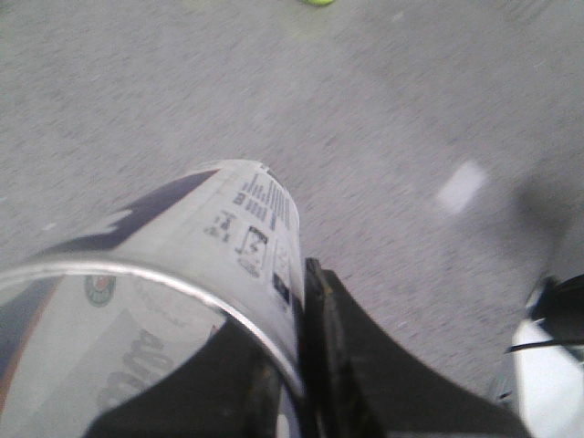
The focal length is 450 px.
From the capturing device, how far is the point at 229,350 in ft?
0.270

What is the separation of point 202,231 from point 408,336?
0.320 metres

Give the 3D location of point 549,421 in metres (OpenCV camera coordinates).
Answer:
(0.221, 0.191, 0.387)

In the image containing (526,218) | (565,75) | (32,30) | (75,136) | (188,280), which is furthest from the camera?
(565,75)

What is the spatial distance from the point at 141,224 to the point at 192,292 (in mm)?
32

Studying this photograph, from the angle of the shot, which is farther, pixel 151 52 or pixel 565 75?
pixel 565 75

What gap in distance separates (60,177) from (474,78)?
0.464 meters

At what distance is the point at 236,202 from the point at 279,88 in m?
0.332

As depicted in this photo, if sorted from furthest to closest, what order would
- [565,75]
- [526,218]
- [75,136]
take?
[565,75]
[526,218]
[75,136]

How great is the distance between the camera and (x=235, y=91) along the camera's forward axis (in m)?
0.446

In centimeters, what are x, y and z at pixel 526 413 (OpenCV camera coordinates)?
(20.0, 18.3, 38.4)

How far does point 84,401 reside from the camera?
0.458ft

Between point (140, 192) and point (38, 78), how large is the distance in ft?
0.457

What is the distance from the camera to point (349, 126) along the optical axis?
467 millimetres

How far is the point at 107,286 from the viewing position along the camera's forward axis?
0.148 metres

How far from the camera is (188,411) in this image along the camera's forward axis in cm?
6.2

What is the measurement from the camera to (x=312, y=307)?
110mm

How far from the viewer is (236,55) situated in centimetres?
46.6

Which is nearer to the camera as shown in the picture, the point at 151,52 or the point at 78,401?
the point at 78,401

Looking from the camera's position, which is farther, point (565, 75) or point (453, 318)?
point (565, 75)

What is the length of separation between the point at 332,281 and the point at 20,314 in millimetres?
86

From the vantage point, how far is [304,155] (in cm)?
43.6

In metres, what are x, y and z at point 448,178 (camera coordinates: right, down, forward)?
(0.164, -0.021, 0.473)
